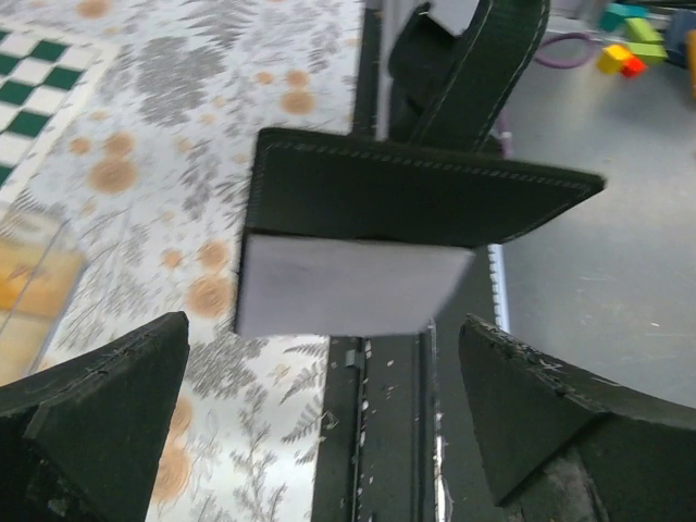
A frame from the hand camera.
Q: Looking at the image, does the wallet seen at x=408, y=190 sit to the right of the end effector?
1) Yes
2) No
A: 1
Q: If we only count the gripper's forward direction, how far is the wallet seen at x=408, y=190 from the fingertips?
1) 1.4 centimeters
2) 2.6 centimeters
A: 2
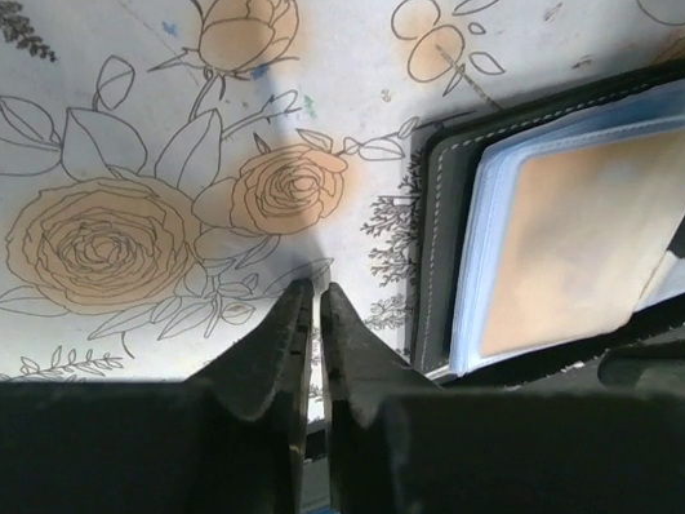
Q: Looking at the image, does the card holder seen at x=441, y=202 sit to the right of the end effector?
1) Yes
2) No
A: 1
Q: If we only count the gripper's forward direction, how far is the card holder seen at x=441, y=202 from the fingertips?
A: 0.8 centimeters
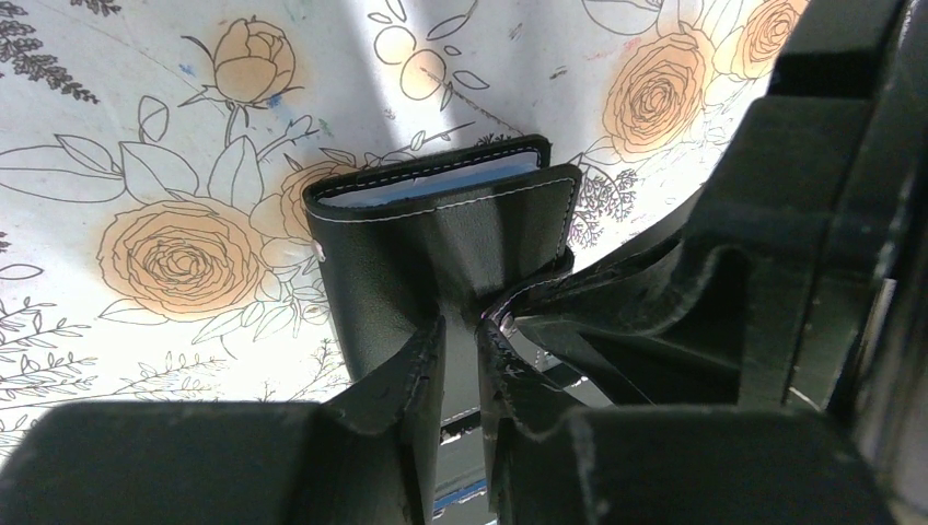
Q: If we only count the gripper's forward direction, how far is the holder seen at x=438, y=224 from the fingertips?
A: 0.7 centimeters
